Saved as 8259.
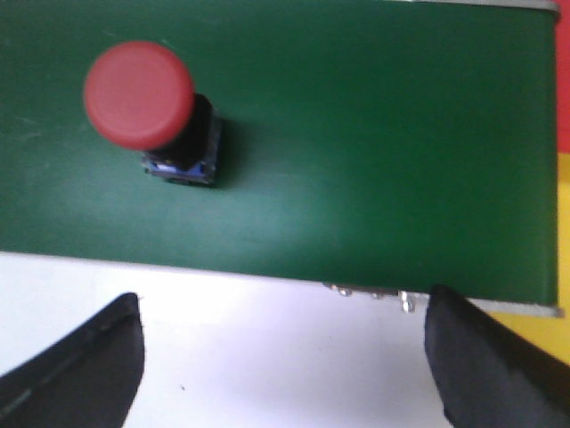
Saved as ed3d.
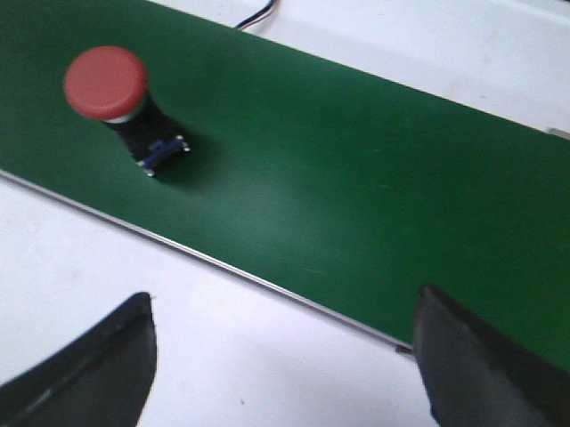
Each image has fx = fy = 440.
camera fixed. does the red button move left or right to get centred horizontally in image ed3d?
Right
